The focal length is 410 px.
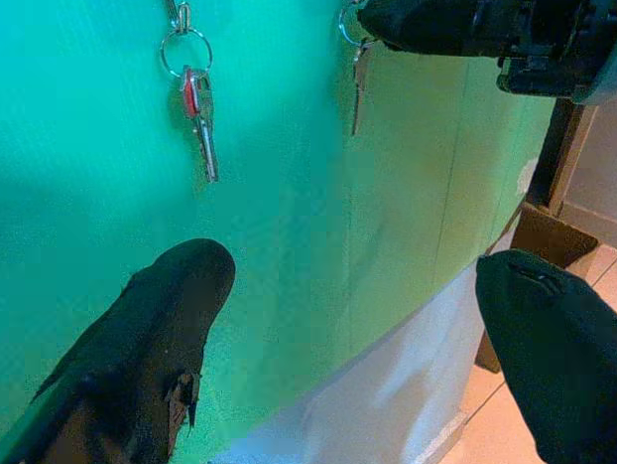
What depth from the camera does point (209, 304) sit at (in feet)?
0.291

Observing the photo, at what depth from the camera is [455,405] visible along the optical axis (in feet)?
2.562

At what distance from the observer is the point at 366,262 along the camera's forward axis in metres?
0.313

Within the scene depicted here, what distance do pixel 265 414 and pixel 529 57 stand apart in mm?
294

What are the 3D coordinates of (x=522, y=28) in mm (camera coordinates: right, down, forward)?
(82, -78, 153)

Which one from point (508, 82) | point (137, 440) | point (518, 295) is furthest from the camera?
point (508, 82)

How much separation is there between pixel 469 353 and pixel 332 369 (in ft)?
1.283

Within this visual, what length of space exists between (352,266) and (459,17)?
18.5 cm

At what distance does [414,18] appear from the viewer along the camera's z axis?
16.4 cm

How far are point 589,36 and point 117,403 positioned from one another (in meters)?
0.186

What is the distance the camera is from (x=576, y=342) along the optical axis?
0.065 meters

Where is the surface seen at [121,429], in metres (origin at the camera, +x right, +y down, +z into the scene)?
(-0.027, 0.029, 0.058)

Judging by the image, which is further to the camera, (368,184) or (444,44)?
(368,184)

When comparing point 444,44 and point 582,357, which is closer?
point 582,357

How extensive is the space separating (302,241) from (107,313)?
186mm

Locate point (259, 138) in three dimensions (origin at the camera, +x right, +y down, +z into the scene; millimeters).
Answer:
(-24, -45, 196)

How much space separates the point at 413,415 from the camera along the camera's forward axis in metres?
0.600

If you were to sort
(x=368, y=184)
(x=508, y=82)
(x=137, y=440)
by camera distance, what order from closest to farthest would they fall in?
(x=137, y=440), (x=508, y=82), (x=368, y=184)

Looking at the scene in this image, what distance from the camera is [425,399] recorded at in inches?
23.88

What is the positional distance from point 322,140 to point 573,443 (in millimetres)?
186

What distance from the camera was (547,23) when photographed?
5.90 inches

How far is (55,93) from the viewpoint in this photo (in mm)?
133

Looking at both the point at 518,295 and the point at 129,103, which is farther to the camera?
the point at 129,103
